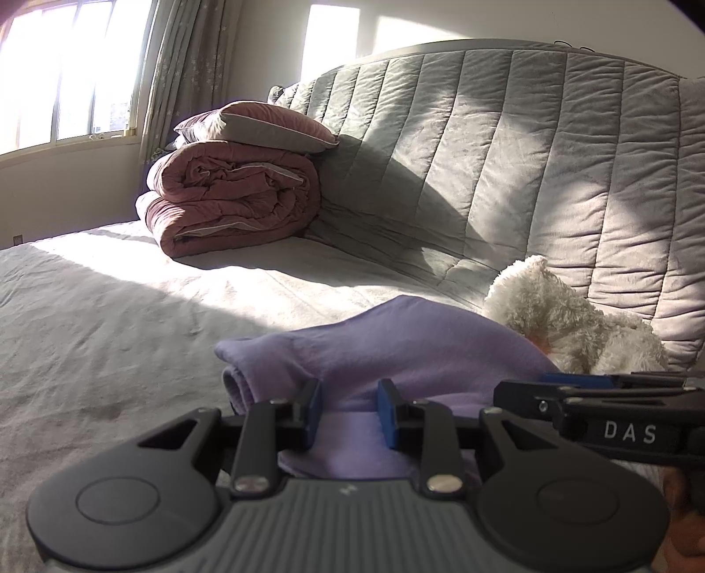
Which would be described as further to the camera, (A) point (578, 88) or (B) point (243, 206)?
(B) point (243, 206)

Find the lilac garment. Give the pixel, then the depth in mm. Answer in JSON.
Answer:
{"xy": [397, 348], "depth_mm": 199}

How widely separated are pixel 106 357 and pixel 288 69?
1646 mm

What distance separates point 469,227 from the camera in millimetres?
648

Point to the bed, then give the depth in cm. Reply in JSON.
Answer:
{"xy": [110, 309], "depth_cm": 49.1}

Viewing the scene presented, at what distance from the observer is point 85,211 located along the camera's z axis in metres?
1.70

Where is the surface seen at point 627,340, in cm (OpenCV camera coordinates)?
(34.8, 3.8, 29.8)

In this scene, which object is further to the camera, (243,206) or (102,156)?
(102,156)

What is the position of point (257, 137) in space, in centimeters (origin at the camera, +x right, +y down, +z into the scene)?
(-25.6, -49.3, 82.5)

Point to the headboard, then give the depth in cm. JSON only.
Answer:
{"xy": [529, 154], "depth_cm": 54.1}

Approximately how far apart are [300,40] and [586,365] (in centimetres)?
178.4

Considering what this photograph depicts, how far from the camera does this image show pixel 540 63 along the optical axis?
0.48 meters

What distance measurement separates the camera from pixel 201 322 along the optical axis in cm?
48.7

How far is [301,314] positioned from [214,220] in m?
0.48

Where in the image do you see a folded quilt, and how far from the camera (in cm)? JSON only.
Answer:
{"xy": [234, 203], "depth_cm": 86.5}

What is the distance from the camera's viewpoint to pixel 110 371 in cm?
34.4

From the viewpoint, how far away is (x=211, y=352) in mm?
418

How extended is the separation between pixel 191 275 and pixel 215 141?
0.44 m

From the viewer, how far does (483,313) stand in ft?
1.36

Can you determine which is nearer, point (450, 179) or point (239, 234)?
point (450, 179)

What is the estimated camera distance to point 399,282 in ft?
2.25
